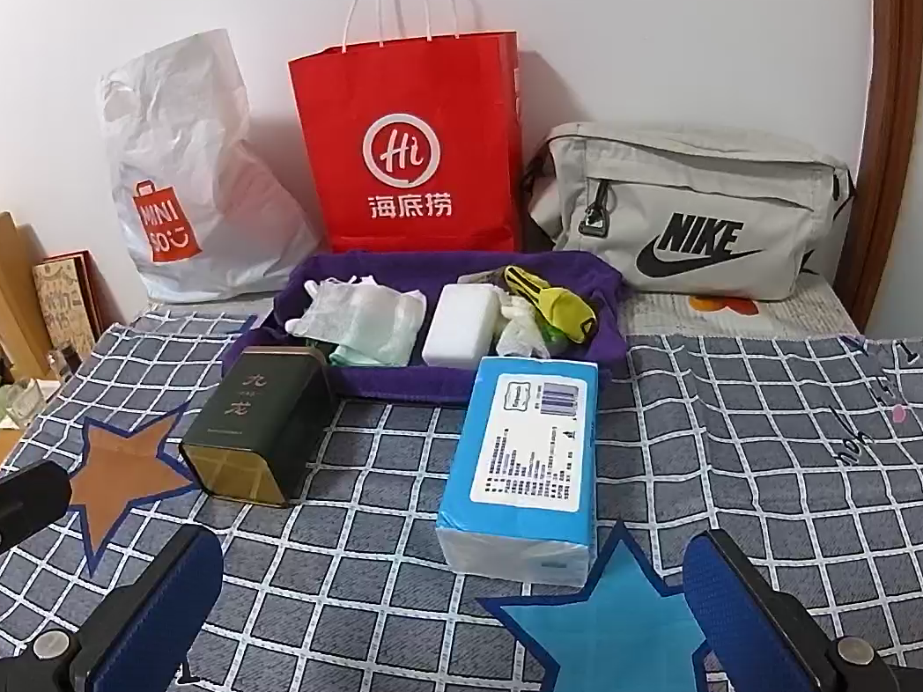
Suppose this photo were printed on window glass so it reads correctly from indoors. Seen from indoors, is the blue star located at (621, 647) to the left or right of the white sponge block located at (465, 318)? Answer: right
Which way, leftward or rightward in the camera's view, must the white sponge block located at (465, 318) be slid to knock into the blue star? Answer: rightward
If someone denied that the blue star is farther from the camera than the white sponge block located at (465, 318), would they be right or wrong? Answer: right
